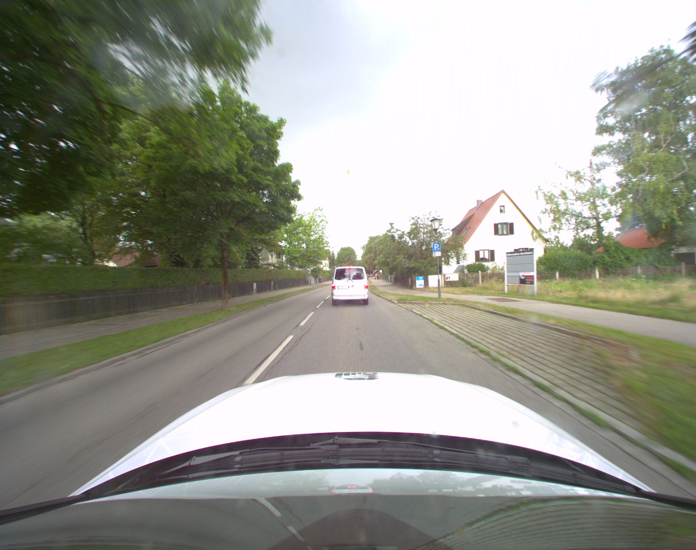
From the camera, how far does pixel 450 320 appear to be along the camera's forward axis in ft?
26.5

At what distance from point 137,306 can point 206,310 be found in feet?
9.02

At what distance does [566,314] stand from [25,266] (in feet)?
60.7

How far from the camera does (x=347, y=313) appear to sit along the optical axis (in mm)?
10502

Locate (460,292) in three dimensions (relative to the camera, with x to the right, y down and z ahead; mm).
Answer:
(6944, 1185, 16742)

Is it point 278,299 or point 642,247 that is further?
point 642,247

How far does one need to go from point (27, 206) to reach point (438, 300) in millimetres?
16268

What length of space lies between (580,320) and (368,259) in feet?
219

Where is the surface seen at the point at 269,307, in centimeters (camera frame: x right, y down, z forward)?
(-464, 185, 1443)

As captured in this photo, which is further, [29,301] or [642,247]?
[642,247]

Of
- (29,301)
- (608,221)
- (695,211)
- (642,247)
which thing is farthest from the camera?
(642,247)

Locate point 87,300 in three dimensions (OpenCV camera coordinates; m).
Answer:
(-9.61, 0.98, 9.43)

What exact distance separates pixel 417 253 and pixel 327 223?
24.8 m

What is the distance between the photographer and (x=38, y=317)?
8.08 m

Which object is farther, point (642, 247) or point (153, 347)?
point (642, 247)

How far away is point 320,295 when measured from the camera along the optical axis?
69.6 ft

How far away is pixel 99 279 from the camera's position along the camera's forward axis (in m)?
9.85

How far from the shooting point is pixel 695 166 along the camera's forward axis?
10.6 ft

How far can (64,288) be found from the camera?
344 inches

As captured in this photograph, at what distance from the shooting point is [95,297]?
9.90 meters

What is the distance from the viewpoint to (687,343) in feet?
14.7

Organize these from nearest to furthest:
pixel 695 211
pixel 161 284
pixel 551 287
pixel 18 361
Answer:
pixel 18 361 → pixel 161 284 → pixel 551 287 → pixel 695 211

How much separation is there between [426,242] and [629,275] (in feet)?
43.1
